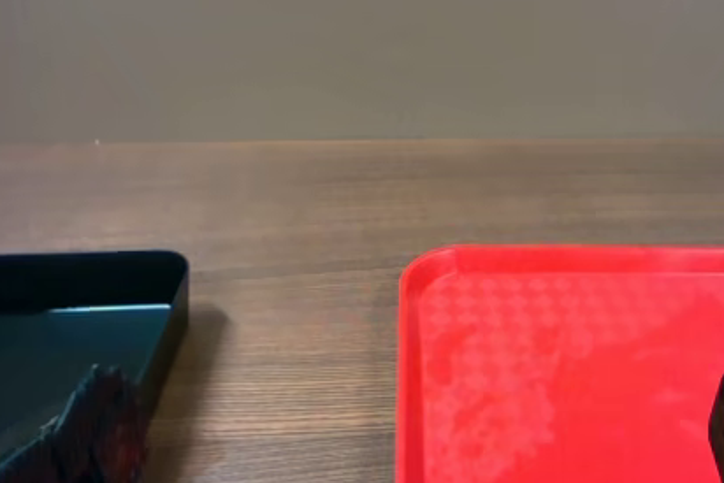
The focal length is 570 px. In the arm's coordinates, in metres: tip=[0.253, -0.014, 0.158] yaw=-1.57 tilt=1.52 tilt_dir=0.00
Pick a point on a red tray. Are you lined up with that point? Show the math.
Red tray: pixel (573, 343)
Spot straight below the gripper: below the image
Offset right in the image ≈ 0.095 m
Offset up in the image ≈ 0.198 m
Image right, in the arm's axes = (cos(yaw), sin(yaw)) = (cos(-1.57), sin(-1.57)) = (0.001, -1.000)
Image up, in the arm's axes = (-sin(yaw), cos(yaw)) = (1.000, 0.001)
Move = offset right × image right + offset up × image up = 0.095 × (0.001, -1.000) + 0.198 × (1.000, 0.001) = (0.198, -0.095) m
Target = tip + move = (0.253, -0.014) + (0.198, -0.095) = (0.451, -0.109) m
Distance to move = √(0.198² + (-0.095)²) = 0.220 m
Lined up (within 0.02 m)? 0.220 ≥ 0.02, so no
